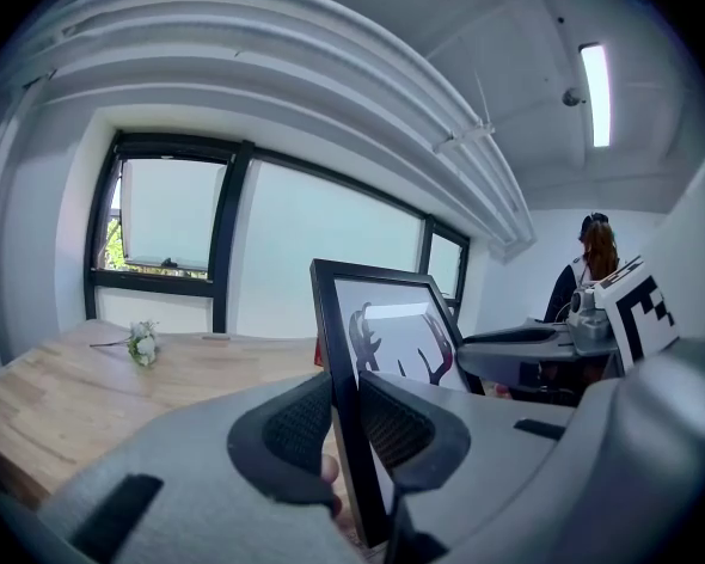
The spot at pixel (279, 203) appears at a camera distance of 1061 mm.
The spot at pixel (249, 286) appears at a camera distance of 1028 mm.
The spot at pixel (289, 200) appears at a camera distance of 1093 mm.
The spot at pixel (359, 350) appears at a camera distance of 119 mm.
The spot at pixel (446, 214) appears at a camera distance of 1604 mm.
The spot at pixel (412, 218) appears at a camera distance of 1681 mm.
